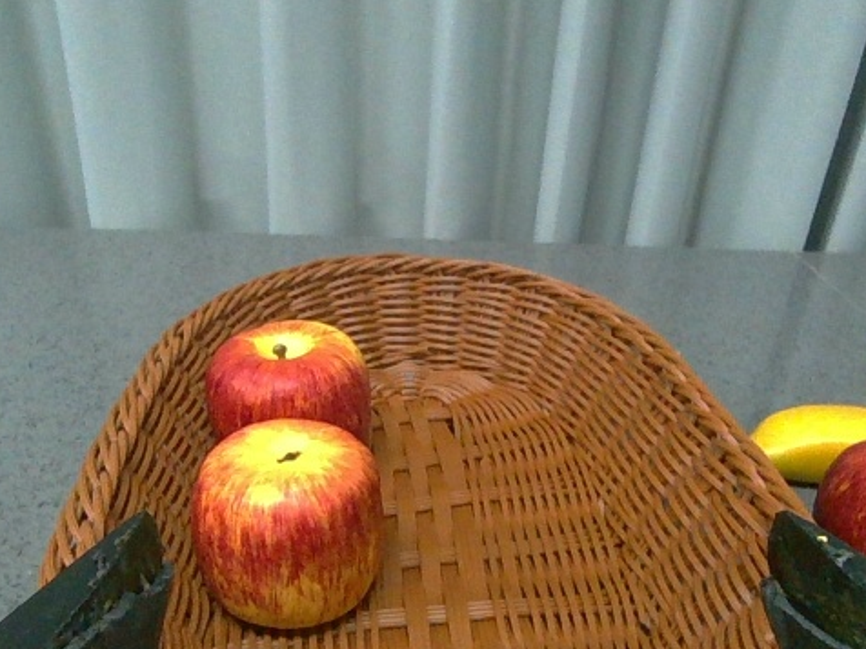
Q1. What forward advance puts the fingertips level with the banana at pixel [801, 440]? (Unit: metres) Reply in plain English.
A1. Something like 0.205 m.

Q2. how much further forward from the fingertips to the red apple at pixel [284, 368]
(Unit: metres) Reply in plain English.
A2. 0.182 m more.

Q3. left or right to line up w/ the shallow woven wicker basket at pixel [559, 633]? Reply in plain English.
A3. right

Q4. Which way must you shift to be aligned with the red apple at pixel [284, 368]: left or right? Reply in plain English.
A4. Left!

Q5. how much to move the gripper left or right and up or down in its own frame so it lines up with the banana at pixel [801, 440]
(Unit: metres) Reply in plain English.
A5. The sideways and vertical offset from the gripper's axis to the banana at pixel [801, 440] is 0.190 m to the right and 0.133 m down.

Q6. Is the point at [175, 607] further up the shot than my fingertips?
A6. No.

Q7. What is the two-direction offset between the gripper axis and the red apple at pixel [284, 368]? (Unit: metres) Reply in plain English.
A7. The sideways and vertical offset from the gripper's axis to the red apple at pixel [284, 368] is 0.051 m to the left and 0.079 m down.

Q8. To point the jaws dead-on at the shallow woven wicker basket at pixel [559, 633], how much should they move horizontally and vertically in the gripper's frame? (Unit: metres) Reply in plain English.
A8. In the gripper's own frame, pointing the fingers straight at the shallow woven wicker basket at pixel [559, 633] calls for a shift of 0.053 m to the right and 0.143 m down.

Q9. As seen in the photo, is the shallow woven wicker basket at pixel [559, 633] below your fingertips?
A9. Yes.

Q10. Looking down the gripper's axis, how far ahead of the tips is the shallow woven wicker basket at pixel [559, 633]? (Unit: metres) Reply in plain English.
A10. The shallow woven wicker basket at pixel [559, 633]: 0.101 m.

